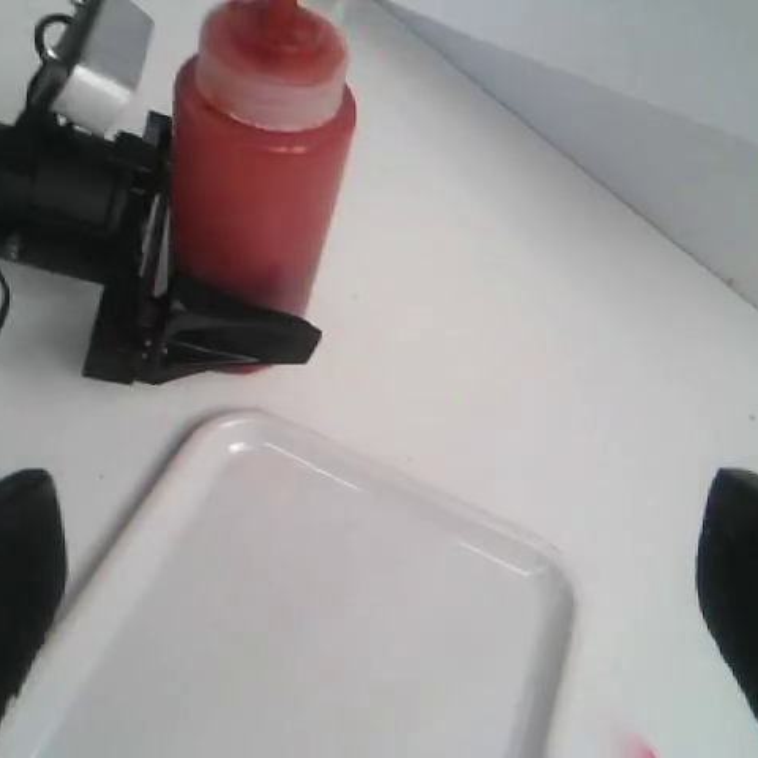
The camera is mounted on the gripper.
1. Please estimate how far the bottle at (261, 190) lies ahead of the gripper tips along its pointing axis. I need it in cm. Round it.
Approx. 19 cm.
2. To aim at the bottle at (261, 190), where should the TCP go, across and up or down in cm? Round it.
4 cm left / 3 cm up.
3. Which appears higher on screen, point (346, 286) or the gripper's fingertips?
Point (346, 286).
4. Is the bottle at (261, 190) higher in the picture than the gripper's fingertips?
Yes.
